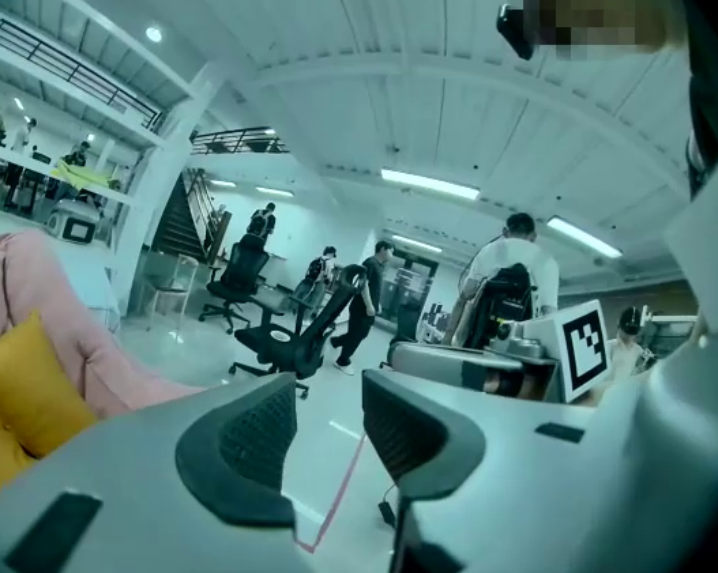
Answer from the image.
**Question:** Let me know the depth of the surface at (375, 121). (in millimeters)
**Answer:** approx. 1992 mm

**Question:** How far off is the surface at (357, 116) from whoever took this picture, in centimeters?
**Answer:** approx. 196.7 cm

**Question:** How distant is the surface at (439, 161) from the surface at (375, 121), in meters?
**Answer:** approx. 0.952 m

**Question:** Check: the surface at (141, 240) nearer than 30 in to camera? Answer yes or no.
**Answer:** no

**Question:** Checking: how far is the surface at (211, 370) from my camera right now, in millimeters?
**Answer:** approx. 1269 mm

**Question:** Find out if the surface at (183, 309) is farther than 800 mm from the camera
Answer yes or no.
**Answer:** yes

